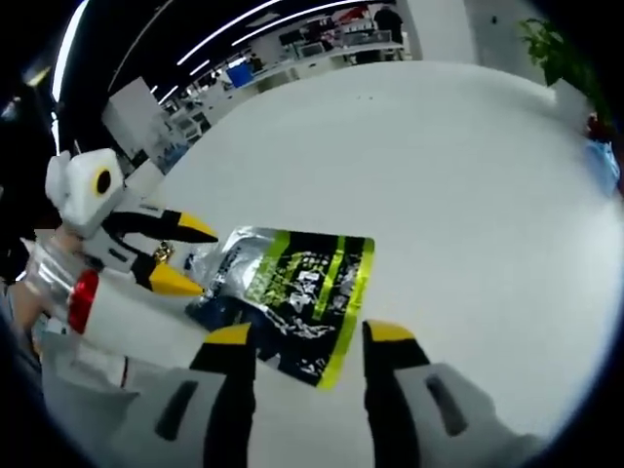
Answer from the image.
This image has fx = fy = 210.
**At what distance from the camera does the surface at (299, 361) appear? (in centimetres)**
Around 12.0 cm

**Kindly provide the distance between the surface at (299, 361) and the surface at (158, 306). (in centimetres)**
Around 21.4 cm

**camera to the surface at (432, 175) distance pls
(in centimetres)**
Around 17.5 cm

**Check the photo: how much farther is the surface at (204, 116) than the surface at (419, 185)? (in centimetres)**
Around 227.0 cm

**Less than 11 cm from the camera: is that where the surface at (439, 159) is? Answer yes or no.**
No

**How far do you reckon the surface at (439, 159) is from the surface at (432, 175)? (in centimetres)**
Around 3.2 cm

**Now find how far the surface at (204, 116) is from the surface at (274, 242). (in centimetres)**
Around 327.6 cm

